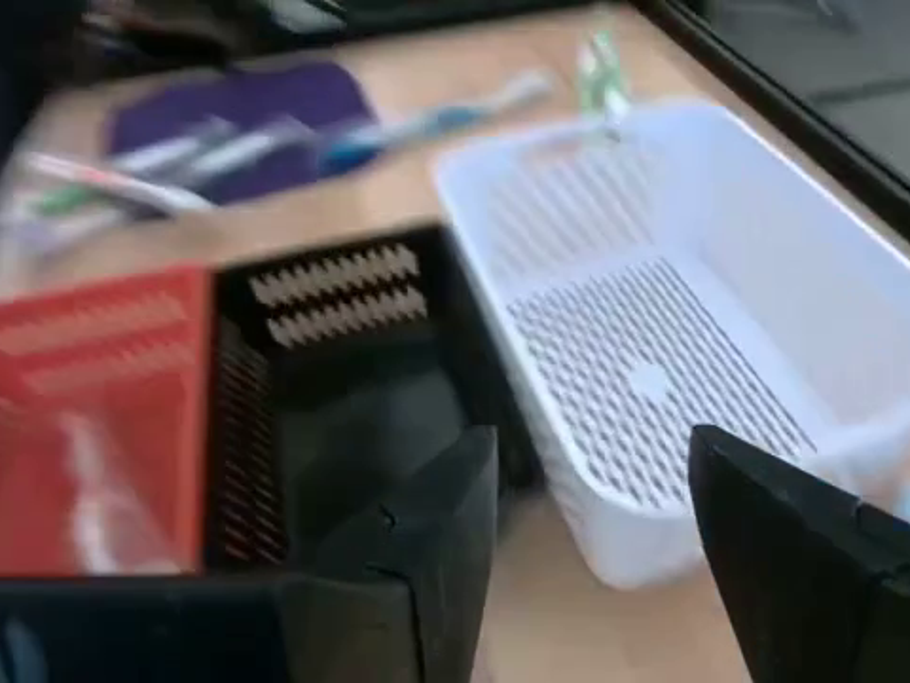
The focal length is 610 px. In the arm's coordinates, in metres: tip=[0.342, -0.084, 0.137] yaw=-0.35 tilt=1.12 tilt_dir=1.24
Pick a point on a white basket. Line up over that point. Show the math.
White basket: pixel (704, 302)
Where the gripper would land: (578, 678)
Error right in the picture ~ 0.075 m
Error up in the picture ~ 0.177 m
Picture right, in the arm's axes = (cos(yaw), sin(yaw)) = (cos(-0.35), sin(-0.35)) = (0.939, -0.343)
Picture up, in the arm's axes = (-sin(yaw), cos(yaw)) = (0.343, 0.939)
Move = error right * picture right + error up * picture up = 0.075 * (0.939, -0.343) + 0.177 * (0.343, 0.939) = (0.131, 0.140) m
Target = tip + move = (0.342, -0.084) + (0.131, 0.140) = (0.473, 0.056) m
Distance to move = sqrt(0.131**2 + 0.140**2) = 0.192 m
Lined up to begin with (within 0.02 m)? 0.192 >= 0.02, so no
